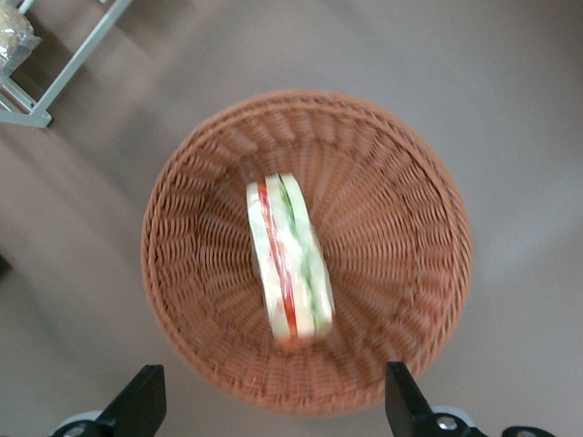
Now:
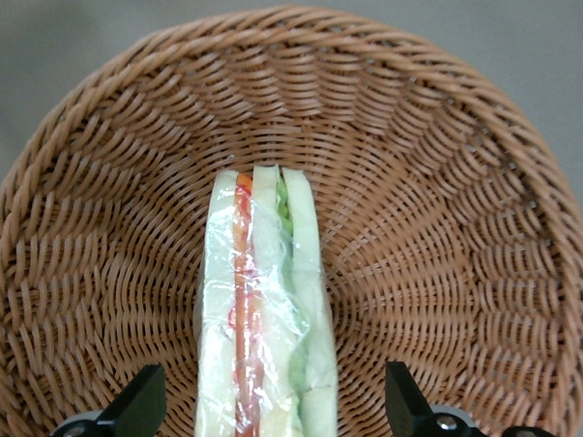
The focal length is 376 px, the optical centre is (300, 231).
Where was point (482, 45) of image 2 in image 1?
[381, 63]
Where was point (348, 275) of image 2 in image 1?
[335, 220]
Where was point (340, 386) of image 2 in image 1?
[346, 287]
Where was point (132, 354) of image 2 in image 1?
[222, 292]
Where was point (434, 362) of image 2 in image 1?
[396, 259]
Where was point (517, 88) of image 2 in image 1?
[409, 82]
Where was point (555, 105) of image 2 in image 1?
[435, 87]
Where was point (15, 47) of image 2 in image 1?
[118, 137]
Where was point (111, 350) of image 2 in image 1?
[210, 292]
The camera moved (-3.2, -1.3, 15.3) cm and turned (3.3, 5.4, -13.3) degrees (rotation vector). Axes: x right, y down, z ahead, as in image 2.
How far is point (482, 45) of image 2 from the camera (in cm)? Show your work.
Same point in image 1: (381, 63)
Lens distortion: small
With the camera's turn undone = (381, 63) rotated by (-3.3, -5.4, 13.3) degrees = (376, 109)
Parallax in x = 376 - 482 = -106 px
Pixels from centre = 376 - 300 = 76 px
Depth = (focal length * move right - pixels from centre * move ahead) / parallax = (376 * (-3.2) - 76 * 15.3) / (-106) = (-1203.2 - 1162.8) / (-106) = -2366 / (-106) = 22.3 cm
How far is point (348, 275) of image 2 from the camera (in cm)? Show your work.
Same point in image 1: (335, 220)
Lens distortion: small
With the camera's turn undone = (335, 220) rotated by (-3.3, -5.4, 13.3) degrees = (299, 246)
Parallax in x = 299 - 348 = -49 px
Pixels from centre = 299 - 300 = -1 px
Depth = (focal length * move right - pixels from centre * move ahead) / parallax = (376 * (-3.2) - (-1) * 15.3) / (-49) = (-1203.2 - (-15.3)) / (-49) = -1187.9 / (-49) = 24.2 cm
